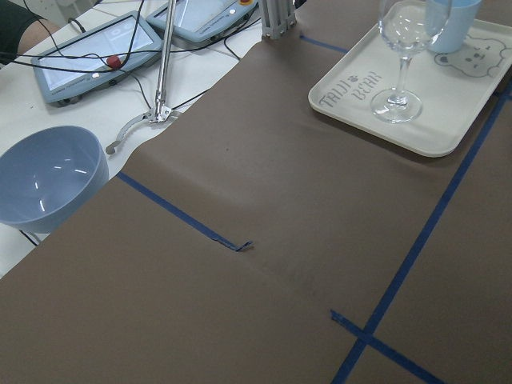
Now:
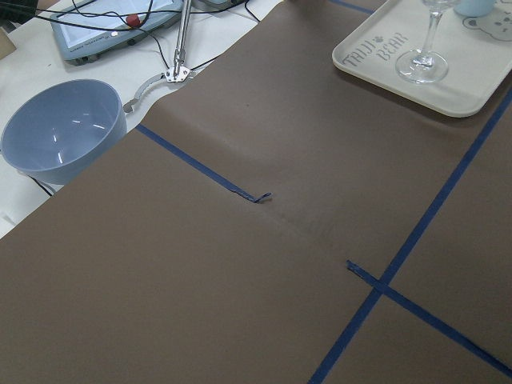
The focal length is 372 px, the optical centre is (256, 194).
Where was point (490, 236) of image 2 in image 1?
[471, 279]
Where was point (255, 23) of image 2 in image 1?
[235, 61]
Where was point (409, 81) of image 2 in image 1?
[384, 120]
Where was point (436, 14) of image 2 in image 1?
[405, 58]
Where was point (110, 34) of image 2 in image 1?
[91, 75]
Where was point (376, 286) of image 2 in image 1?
[360, 336]
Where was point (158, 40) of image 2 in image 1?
[139, 79]
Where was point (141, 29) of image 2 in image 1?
[121, 69]
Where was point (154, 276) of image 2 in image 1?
[137, 333]
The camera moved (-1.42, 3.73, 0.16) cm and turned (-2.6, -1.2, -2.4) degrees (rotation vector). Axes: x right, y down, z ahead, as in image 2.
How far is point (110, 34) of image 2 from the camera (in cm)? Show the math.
Match in image 1: (91, 75)
Lens distortion: small
Corrected for the turn = (91, 75) rotated by (2.6, 1.2, 2.4) degrees = (103, 51)
Parallax in y = 51 - 34 = 17 px
Pixels from centre = 51 - 194 = -143 px
Depth = (focal length * move down - pixels from centre * move ahead) / parallax = (372 * 3.73 - (-143) * 0.16) / 17 = (1387.56 - (-22.88)) / 17 = 1410.44 / 17 = 83.0 cm
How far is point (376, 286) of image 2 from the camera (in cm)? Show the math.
Match in image 1: (360, 336)
Lens distortion: small
Corrected for the turn = (360, 336) rotated by (2.6, 1.2, 2.4) degrees = (361, 322)
Parallax in y = 322 - 286 = 36 px
Pixels from centre = 322 - 194 = 128 px
Depth = (focal length * move down - pixels from centre * move ahead) / parallax = (372 * 3.73 - 128 * 0.16) / 36 = (1387.56 - 20.48) / 36 = 1367.08 / 36 = 38.0 cm
